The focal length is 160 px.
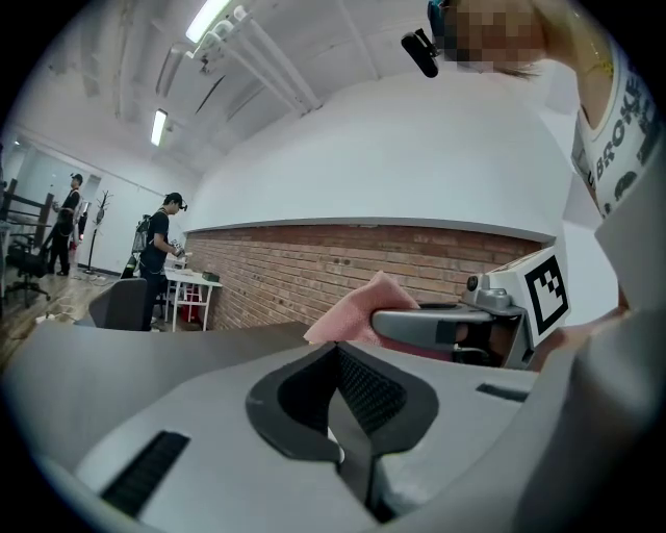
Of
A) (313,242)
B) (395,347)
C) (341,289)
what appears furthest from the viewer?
(313,242)

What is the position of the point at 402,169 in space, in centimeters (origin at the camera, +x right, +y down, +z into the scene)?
(37.4, -52.0, 74.5)

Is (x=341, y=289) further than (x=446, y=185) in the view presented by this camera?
Yes

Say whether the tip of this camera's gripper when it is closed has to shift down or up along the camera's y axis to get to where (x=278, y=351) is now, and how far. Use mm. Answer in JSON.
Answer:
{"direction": "down", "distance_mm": 298}

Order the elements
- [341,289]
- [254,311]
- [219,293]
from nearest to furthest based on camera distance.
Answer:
[341,289] → [254,311] → [219,293]

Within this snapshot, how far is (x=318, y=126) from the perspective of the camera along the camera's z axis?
1200 millimetres

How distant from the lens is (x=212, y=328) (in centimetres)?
167.5

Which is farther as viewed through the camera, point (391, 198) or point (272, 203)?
point (272, 203)

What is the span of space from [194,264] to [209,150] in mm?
2524

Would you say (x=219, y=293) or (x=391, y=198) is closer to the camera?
(x=391, y=198)

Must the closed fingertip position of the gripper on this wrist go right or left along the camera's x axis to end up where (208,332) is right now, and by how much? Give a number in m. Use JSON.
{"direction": "left", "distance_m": 0.530}

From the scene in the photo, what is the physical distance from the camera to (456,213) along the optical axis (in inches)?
23.01

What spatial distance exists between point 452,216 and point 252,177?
1.94m

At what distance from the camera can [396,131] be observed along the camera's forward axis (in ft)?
2.62

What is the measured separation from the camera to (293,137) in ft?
4.44

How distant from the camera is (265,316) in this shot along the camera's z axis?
1.19 m

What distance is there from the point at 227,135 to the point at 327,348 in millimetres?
3755

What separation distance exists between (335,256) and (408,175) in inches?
24.85

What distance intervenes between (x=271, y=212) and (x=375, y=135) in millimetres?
970

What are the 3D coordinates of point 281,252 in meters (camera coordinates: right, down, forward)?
(-0.427, -0.094, 1.241)

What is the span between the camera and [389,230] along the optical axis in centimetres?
85.4

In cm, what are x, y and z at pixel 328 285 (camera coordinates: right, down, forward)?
(-3.5, 13.7, 97.4)

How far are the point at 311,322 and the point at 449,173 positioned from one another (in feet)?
3.80

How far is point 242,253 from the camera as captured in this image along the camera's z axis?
1556 mm

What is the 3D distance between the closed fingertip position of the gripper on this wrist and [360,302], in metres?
0.05

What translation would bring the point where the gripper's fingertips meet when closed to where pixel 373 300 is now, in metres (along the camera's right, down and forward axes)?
(0.031, -0.017, 0.043)

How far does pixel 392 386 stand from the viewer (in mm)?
57
